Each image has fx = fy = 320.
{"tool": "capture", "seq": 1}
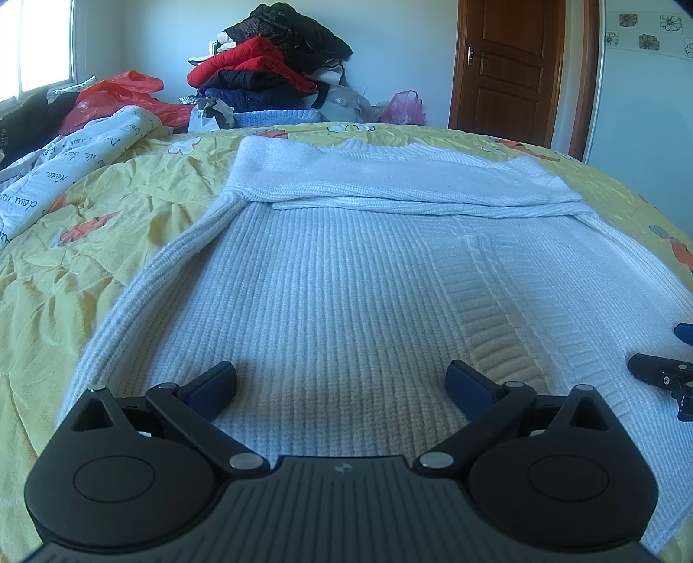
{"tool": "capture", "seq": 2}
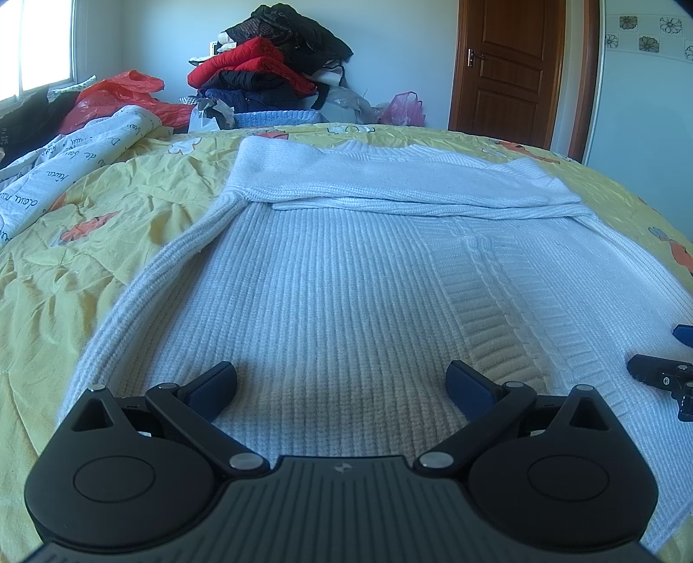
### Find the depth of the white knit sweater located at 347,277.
20.3 cm.

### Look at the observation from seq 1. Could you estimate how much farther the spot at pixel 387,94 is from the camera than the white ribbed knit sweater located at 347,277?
179.8 cm.

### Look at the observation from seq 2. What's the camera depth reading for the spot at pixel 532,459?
5.3 cm.

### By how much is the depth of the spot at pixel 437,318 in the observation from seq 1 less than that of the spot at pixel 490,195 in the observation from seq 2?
12.8 cm.

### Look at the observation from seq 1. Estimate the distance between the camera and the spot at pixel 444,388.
13.8 cm.

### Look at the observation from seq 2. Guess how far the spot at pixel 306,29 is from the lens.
147.1 cm.

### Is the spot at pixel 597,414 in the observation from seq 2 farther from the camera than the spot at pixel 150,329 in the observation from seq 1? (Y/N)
N.

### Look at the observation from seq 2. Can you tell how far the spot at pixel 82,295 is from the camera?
18.0 cm.

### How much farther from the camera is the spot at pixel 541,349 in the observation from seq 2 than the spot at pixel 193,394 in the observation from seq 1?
5.8 cm.

